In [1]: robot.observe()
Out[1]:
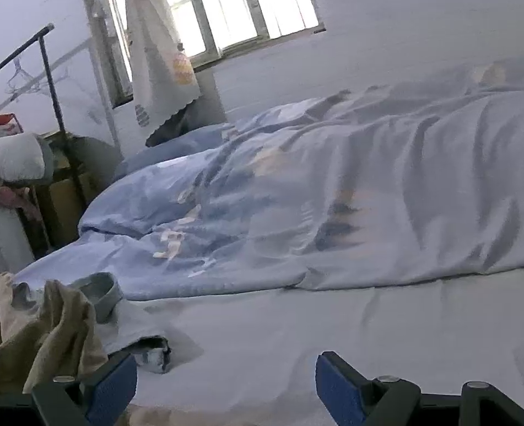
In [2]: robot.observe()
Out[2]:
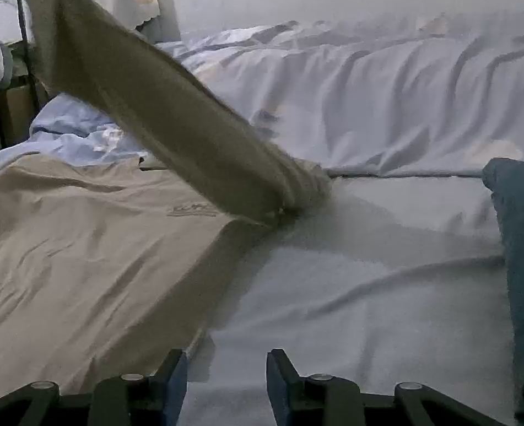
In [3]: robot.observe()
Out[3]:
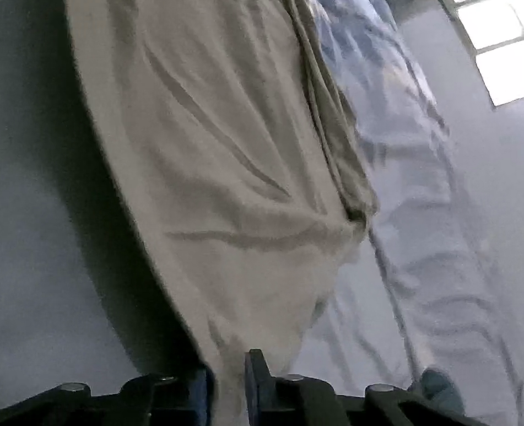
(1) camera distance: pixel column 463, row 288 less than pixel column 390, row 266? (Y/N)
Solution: N.
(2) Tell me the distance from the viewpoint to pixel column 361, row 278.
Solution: Pixel column 361, row 278 sits about 48.8 cm away.
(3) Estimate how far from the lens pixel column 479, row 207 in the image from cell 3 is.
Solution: About 122.2 cm.
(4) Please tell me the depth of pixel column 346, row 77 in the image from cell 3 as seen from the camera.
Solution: 88.8 cm, roughly.
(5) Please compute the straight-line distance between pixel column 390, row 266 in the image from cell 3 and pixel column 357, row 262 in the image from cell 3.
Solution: I'd say 25.7 cm.
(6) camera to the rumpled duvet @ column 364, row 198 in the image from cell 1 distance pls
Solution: Looks like 74.6 cm.
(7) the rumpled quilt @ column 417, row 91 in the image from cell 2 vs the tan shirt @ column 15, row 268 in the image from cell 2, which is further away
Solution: The rumpled quilt, it's more distant.
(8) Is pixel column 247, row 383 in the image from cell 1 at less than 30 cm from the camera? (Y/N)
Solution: N.
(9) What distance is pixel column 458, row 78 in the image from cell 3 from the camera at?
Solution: It's 133.0 cm away.
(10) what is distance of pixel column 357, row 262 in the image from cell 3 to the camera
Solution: Approximately 49.4 cm.
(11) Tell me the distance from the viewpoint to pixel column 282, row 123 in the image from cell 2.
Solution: Roughly 80.4 cm.
